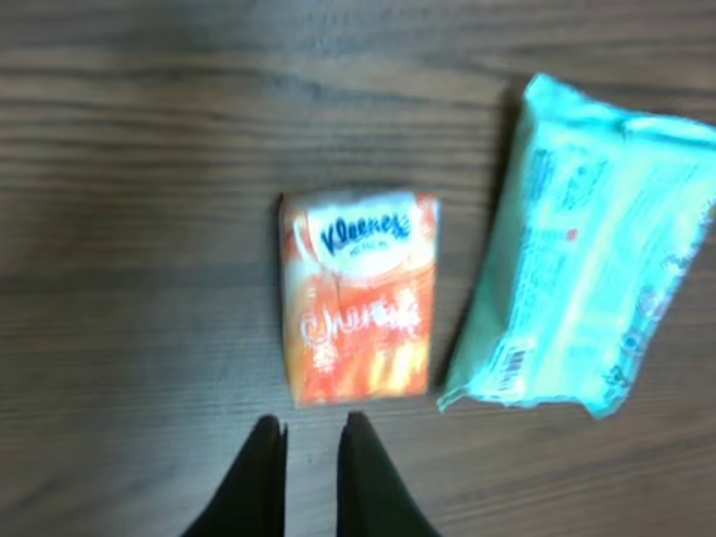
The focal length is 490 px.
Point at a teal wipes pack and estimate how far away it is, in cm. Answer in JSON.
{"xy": [595, 269], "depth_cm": 17.7}
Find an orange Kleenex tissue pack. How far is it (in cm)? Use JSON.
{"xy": [360, 296], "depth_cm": 16.5}
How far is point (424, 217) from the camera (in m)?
0.16
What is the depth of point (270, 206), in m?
0.18
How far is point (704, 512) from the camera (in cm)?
26.8
